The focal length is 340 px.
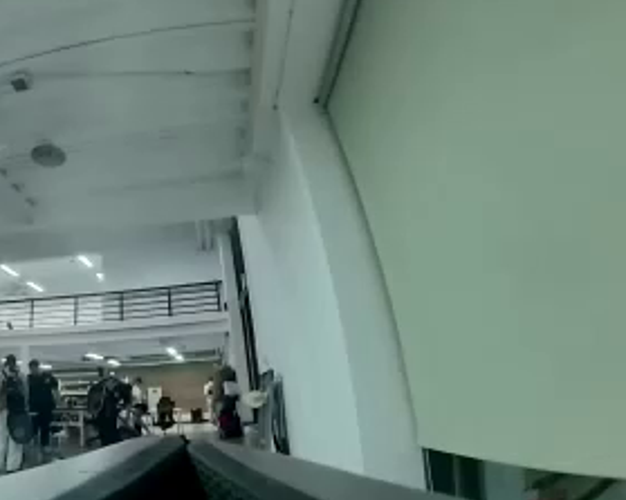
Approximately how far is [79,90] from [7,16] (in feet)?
1.724

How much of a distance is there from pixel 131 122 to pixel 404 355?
1803 millimetres

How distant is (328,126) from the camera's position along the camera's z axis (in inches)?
62.60

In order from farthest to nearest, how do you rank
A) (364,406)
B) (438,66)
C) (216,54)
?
(216,54)
(364,406)
(438,66)

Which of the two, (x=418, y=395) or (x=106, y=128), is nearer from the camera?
(x=418, y=395)

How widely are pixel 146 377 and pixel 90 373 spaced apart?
73.0cm

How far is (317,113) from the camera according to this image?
1612 millimetres

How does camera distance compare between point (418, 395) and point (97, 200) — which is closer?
point (418, 395)

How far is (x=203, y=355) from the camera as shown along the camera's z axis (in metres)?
4.003

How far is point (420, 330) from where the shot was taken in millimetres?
1143

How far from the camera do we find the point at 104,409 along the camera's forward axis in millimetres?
3235

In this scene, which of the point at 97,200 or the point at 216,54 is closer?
the point at 216,54

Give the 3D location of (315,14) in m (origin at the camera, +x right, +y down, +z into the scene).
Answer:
(0.063, -0.904, 1.216)

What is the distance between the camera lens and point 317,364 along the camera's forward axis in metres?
1.527

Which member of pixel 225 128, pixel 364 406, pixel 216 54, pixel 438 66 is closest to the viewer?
pixel 438 66

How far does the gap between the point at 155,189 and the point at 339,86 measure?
1578mm

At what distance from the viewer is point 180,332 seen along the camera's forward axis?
3836 mm

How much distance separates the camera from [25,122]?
1350 mm

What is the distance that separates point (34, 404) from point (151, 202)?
2780 millimetres

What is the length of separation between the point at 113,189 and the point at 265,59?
4.994 feet

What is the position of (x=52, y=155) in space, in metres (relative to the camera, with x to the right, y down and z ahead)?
(-1.212, -0.493, 1.277)

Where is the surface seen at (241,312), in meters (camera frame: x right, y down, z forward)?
(-0.751, 0.682, 3.578)

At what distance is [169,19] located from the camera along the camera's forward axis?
1231 mm
